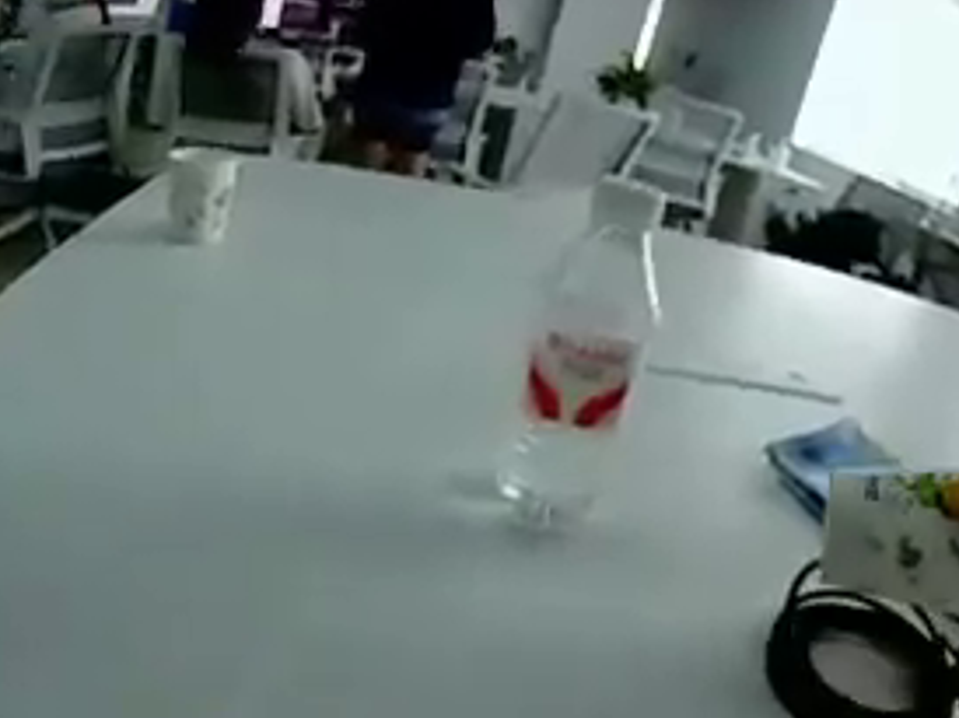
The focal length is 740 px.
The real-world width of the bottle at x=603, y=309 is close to 2 in.
